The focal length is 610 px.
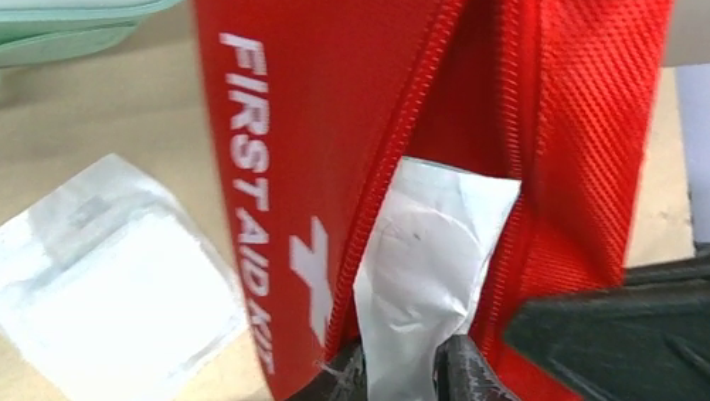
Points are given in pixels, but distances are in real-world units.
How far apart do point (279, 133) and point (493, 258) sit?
5.9 cm

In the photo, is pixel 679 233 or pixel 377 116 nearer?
pixel 377 116

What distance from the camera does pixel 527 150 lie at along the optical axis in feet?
0.368

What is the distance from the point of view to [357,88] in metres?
0.122

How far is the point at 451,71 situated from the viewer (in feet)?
0.375

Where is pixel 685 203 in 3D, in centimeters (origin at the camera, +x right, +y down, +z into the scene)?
(36.7, 0.2, 63.3)

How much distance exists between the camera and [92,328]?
0.943ft

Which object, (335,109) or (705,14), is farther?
(705,14)

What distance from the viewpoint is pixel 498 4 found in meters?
0.102

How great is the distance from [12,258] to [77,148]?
56mm

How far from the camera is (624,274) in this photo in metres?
0.129

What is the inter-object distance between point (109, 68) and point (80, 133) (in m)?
0.034

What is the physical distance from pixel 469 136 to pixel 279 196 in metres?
0.058

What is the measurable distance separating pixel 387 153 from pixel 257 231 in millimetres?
66

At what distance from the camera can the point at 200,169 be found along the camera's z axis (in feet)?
1.088

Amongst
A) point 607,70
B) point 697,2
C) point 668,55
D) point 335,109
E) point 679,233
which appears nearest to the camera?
point 607,70

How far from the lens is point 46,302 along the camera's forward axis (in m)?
0.283

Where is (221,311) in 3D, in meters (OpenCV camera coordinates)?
(-0.067, 0.057, 0.320)

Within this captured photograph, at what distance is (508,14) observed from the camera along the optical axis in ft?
0.330

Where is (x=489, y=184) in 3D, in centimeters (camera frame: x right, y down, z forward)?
(2.7, -0.3, 12.0)

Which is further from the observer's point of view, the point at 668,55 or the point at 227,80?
the point at 668,55

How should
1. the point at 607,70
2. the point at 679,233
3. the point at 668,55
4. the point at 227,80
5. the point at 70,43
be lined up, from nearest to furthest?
the point at 607,70 → the point at 227,80 → the point at 70,43 → the point at 668,55 → the point at 679,233

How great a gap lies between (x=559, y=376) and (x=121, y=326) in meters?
0.221
